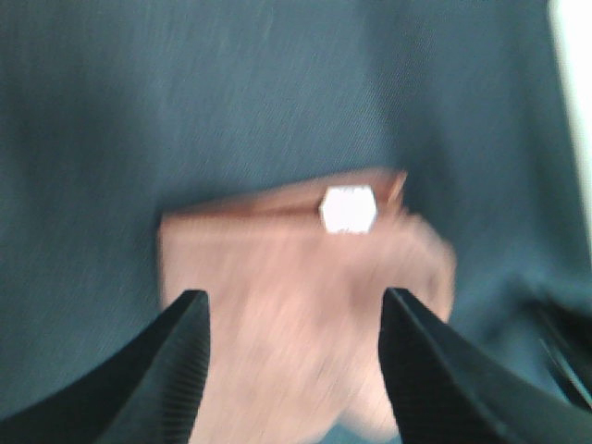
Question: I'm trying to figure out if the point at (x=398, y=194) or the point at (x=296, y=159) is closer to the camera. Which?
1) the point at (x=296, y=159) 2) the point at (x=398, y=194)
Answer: 1

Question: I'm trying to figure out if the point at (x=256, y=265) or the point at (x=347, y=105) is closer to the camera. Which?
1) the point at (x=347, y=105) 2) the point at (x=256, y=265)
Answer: 2

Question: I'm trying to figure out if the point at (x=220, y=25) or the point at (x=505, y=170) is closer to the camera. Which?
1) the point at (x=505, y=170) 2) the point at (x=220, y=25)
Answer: 2

